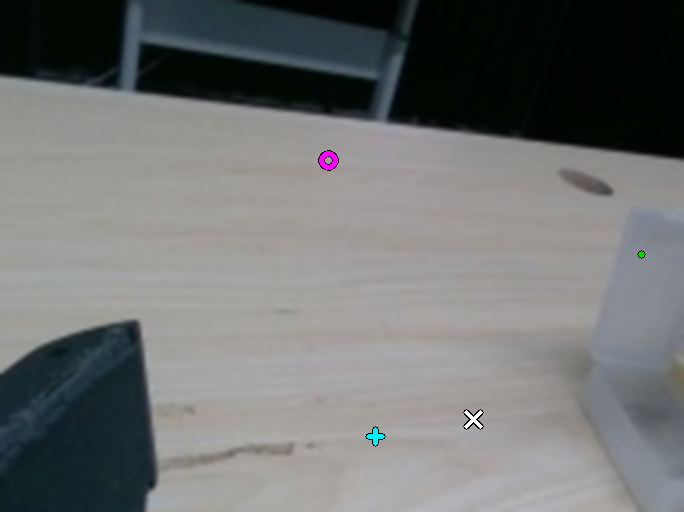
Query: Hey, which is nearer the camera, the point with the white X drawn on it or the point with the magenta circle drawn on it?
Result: That would be the point with the white X drawn on it.
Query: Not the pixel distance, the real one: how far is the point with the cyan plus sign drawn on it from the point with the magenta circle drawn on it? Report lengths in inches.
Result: Best guess: 10.4 inches.
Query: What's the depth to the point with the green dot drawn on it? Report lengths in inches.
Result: It's roughly 12.1 inches from the lens.
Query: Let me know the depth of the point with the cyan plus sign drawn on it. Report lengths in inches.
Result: I'd estimate 10.8 inches.
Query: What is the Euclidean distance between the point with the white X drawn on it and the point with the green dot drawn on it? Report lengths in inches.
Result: Best guess: 4.1 inches.
